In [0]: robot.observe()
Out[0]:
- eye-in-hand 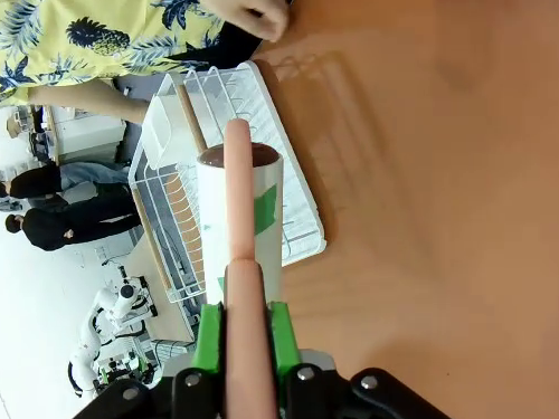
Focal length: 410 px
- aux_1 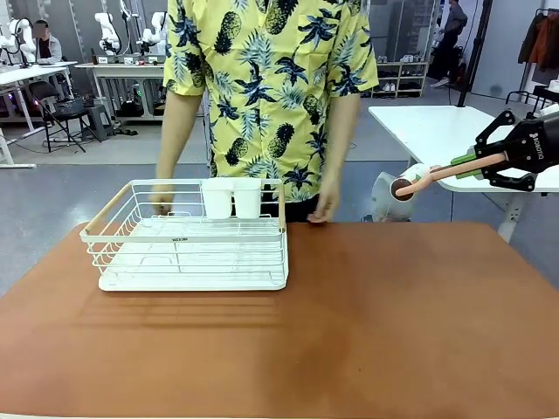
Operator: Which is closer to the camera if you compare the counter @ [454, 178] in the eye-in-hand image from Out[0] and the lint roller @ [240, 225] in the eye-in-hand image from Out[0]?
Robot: The lint roller.
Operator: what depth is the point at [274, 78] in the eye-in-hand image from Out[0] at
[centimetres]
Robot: 57.4 cm.
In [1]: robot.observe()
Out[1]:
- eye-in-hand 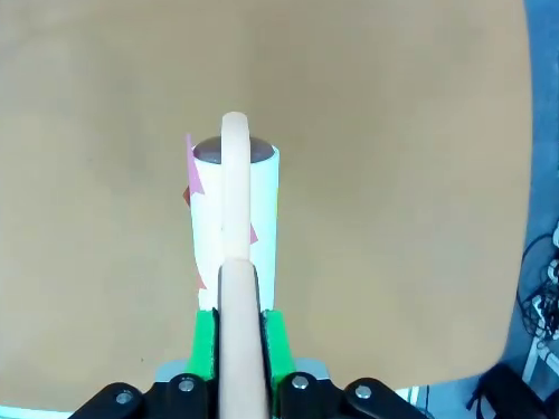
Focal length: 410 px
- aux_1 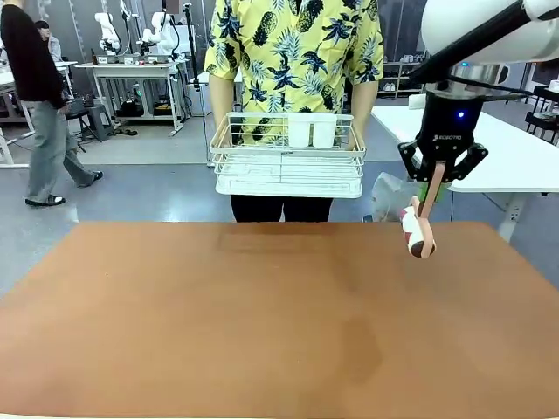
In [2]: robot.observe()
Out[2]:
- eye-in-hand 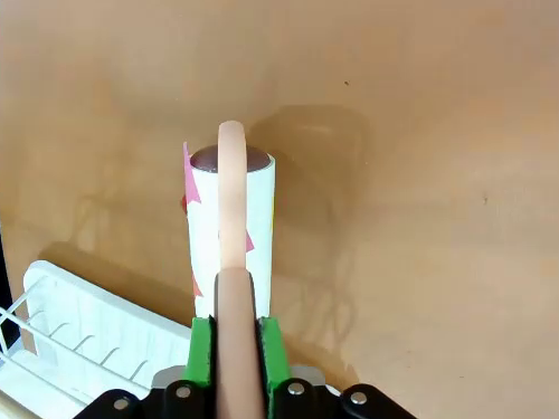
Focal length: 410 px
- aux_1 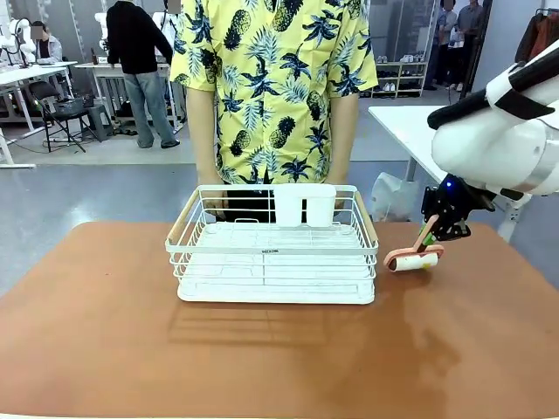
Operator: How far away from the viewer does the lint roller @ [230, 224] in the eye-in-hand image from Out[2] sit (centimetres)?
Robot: 15.5 cm.
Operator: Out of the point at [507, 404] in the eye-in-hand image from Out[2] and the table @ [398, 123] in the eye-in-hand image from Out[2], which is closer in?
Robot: The table @ [398, 123] in the eye-in-hand image from Out[2].
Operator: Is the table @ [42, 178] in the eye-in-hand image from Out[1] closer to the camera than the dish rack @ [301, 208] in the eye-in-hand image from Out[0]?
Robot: Yes.
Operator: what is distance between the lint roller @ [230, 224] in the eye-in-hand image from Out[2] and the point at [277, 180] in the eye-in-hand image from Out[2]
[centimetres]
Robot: 8.3 cm.
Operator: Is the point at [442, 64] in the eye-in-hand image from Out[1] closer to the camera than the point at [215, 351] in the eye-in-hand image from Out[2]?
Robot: No.
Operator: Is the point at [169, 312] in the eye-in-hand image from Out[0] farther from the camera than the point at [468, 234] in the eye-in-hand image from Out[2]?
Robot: Yes.
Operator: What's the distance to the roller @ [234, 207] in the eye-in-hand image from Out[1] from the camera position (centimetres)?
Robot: 16.1 cm.
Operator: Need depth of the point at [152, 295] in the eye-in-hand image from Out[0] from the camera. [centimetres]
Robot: 221.8 cm.
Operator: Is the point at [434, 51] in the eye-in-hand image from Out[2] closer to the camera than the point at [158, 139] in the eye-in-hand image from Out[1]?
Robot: Yes.
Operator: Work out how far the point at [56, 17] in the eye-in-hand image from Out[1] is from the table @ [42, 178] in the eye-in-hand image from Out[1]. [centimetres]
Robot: 15.8 cm.
